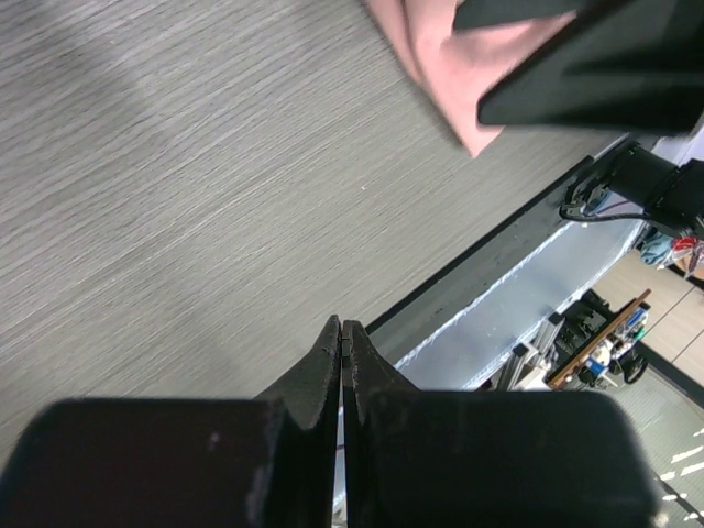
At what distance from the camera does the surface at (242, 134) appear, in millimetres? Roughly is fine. about 210 mm
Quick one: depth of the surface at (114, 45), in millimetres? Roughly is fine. about 155 mm
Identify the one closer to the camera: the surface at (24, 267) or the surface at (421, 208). the surface at (24, 267)
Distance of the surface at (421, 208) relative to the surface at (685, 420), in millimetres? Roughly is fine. about 4190 mm
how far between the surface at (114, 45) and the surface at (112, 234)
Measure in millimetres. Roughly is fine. about 84 mm
